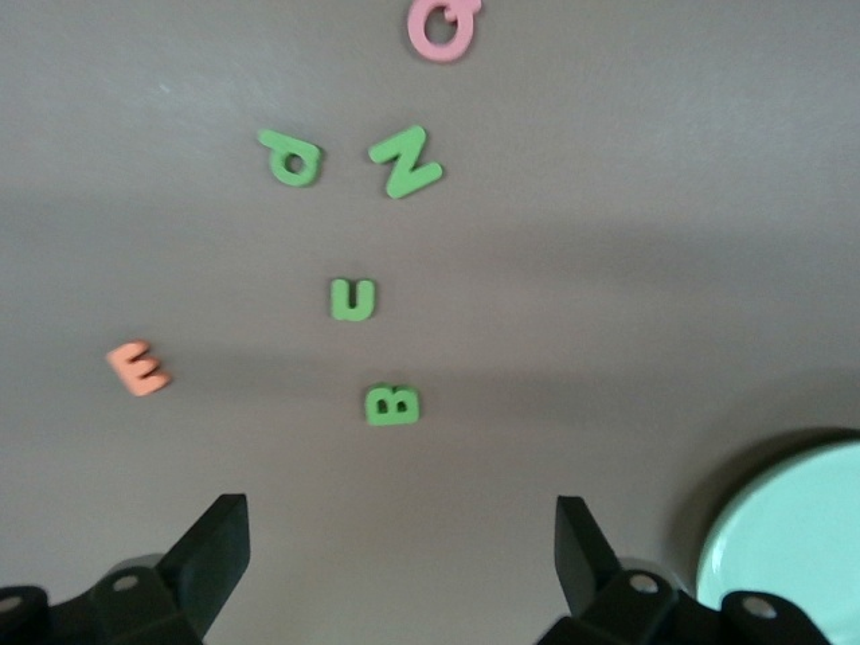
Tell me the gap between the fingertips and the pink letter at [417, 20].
9.3 inches

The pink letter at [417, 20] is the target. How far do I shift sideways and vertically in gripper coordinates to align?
0.1 inches right / 8.1 inches up

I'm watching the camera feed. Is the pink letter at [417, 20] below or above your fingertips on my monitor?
above

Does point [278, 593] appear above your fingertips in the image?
no

